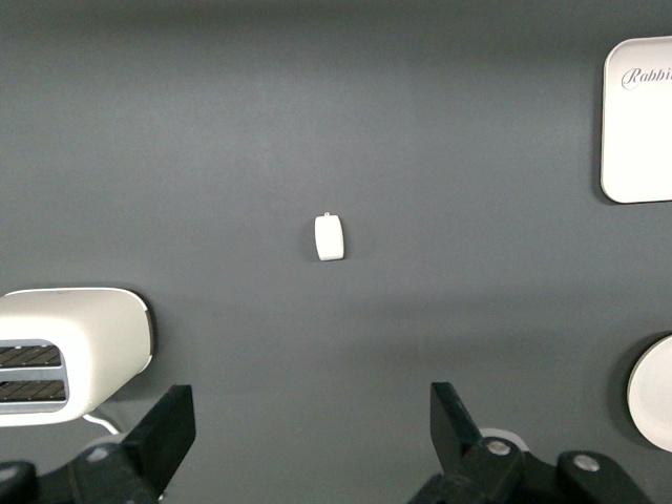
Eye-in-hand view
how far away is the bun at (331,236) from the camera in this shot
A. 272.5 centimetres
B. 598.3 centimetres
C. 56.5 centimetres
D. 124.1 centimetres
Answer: C. 56.5 centimetres
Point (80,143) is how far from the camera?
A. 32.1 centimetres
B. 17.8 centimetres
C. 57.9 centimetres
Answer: C. 57.9 centimetres
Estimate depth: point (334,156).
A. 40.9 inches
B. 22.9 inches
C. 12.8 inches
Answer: B. 22.9 inches
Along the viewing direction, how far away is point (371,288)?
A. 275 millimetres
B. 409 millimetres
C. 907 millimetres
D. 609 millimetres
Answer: D. 609 millimetres
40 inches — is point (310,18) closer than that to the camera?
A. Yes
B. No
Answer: A. Yes
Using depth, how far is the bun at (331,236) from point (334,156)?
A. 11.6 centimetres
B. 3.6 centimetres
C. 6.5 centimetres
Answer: A. 11.6 centimetres
